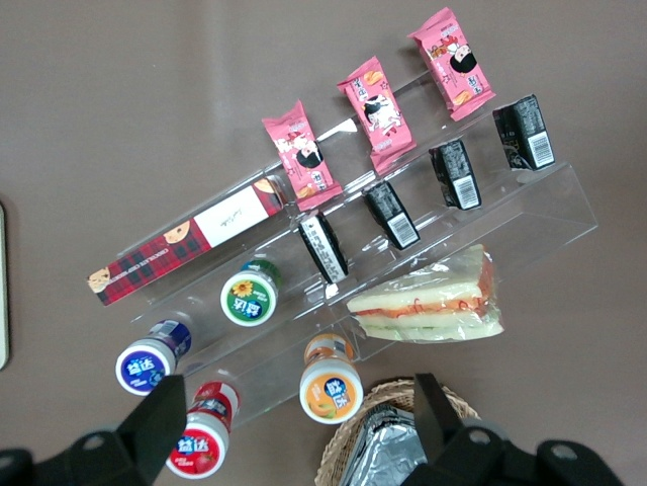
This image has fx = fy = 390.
**Question:** What's the lateral misalignment of the red-lidded cup at (199,446) relative to the jaws? Reply in plain English.
**Answer:** To be in line with the red-lidded cup at (199,446), the fingertips should slide 4.1 inches left.

**Question:** Lateral offset, tool tip to the sandwich at (429,304)? Reply in plain English.
**Answer:** The TCP must translate sideways to align with the sandwich at (429,304), by 3.8 inches right.

**Question:** Measure the sideways offset of the wicker basket at (349,456) from the jaws. Reply in plain English.
**Answer:** Relative to the jaws, the side-to-side position of the wicker basket at (349,456) is 1.4 inches right.

**Question:** Is the red cookie box at (182,243) on the left or right of the gripper as seen in the photo? Reply in plain English.
**Answer:** Compared with the jaws, the red cookie box at (182,243) is off to the left.

**Question:** Tell me the end-effector-frame translation to the orange-lidded cup at (331,385). Reply in plain English.
**Answer:** For the jaws to reach the orange-lidded cup at (331,385), they need to travel 0.5 inches right, 3.6 inches down and 6.7 inches forward.

**Question:** left or right of the jaws: the green-lidded cup at (248,297)
Reply in plain English.
**Answer:** Relative to the end effector, the green-lidded cup at (248,297) falls on the left.

